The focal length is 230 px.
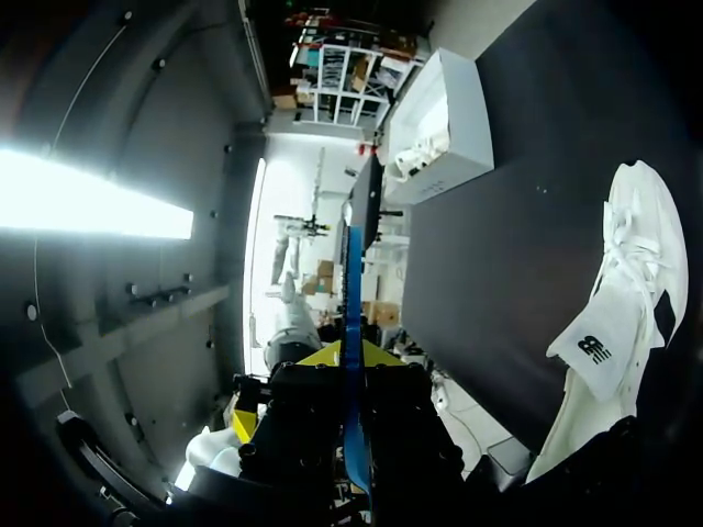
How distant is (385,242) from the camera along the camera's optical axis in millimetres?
1608

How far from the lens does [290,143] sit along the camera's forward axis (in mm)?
4624

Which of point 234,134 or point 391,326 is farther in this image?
point 234,134

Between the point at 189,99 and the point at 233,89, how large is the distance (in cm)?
106.5

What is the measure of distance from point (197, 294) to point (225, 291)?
3.600ft

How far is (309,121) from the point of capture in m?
4.410

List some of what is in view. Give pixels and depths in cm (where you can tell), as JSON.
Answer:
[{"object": "open white rectangular box", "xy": [446, 143]}, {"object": "dark tabletop", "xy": [516, 199], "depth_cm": 28.5}, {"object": "white lace-up sneaker", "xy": [635, 270]}]

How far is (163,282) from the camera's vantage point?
2533 millimetres

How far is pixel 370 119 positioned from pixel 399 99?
4.256 feet

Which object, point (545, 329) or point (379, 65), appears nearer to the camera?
point (545, 329)

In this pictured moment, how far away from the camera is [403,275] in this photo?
2799 millimetres

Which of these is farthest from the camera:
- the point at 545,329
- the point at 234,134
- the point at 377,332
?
the point at 234,134

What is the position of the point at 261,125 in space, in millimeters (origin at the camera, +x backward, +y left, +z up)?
(-4319, 2052, 2991)

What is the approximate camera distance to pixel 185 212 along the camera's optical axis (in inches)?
74.89

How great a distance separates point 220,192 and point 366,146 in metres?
3.306

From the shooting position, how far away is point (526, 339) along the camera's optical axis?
0.241 m

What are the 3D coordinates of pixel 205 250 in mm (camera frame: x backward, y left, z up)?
(-3841, 2839, 154)

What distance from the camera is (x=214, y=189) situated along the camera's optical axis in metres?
3.889
